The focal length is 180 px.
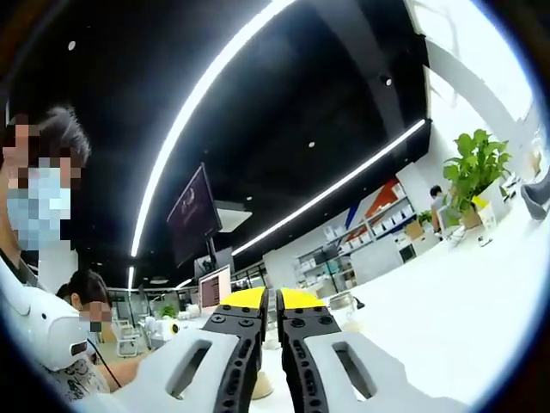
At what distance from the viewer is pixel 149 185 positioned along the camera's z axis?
2096 millimetres

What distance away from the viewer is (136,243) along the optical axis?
3.359 metres

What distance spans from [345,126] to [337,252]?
8.939 ft

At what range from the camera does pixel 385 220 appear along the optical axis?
4341 mm

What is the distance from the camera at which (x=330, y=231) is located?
5464 millimetres

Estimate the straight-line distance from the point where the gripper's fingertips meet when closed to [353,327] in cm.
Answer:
31.0

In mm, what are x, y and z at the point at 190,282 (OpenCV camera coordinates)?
(-2445, 2300, 4658)

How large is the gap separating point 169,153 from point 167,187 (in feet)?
3.629

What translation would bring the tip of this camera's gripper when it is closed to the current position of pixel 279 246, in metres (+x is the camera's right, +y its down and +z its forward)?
(0.217, 1.265, 5.594)

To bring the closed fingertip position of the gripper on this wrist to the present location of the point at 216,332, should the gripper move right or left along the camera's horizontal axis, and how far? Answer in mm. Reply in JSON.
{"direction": "left", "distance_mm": 34}

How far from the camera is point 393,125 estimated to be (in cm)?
287.6

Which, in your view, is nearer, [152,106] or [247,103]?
[152,106]

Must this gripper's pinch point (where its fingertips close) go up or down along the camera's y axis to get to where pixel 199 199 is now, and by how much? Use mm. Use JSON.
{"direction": "up", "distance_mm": 86}

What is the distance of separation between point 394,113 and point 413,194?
240.8 centimetres

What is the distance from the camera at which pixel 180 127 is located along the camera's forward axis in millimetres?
1593

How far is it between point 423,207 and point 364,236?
191.6 centimetres

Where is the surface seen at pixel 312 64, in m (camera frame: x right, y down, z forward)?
(0.482, -1.711, 1.673)

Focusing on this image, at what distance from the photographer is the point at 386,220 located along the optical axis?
14.169 ft

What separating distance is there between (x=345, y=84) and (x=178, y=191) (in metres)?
3.167

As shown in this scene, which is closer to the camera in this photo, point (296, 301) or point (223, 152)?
point (296, 301)

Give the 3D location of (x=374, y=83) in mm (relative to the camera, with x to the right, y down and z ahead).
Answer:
(1572, -1890, 2004)

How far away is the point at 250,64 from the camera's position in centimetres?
154.4

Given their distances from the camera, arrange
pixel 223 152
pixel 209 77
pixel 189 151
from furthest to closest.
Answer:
pixel 223 152, pixel 189 151, pixel 209 77

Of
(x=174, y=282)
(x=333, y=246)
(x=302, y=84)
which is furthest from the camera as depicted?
(x=174, y=282)

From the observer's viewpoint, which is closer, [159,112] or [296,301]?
[296,301]

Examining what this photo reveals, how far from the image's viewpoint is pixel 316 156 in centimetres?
319.8

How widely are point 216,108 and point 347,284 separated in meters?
5.287
